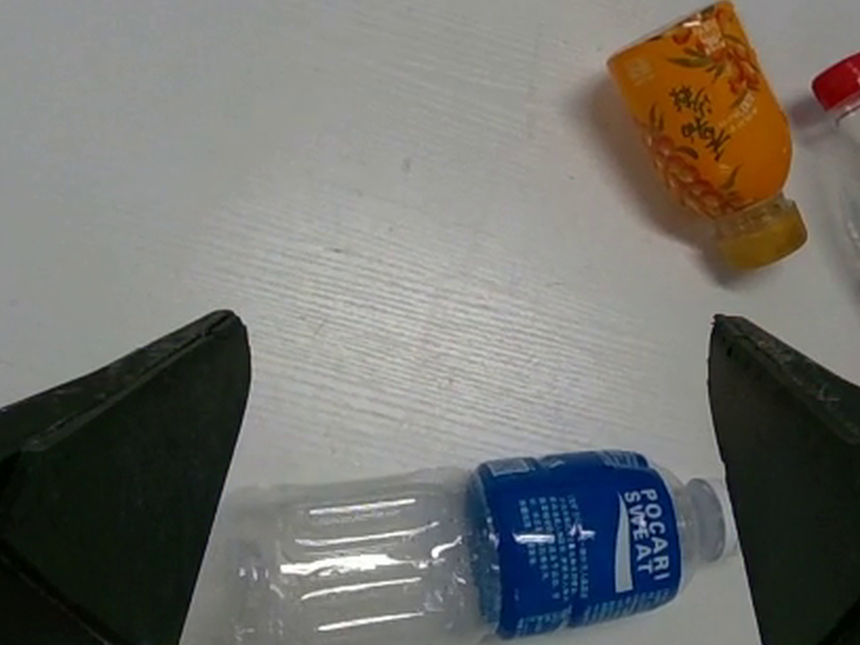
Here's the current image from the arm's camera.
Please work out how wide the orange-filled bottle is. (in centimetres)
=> 6.0
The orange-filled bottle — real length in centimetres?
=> 11.6
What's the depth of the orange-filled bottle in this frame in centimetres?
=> 35.3
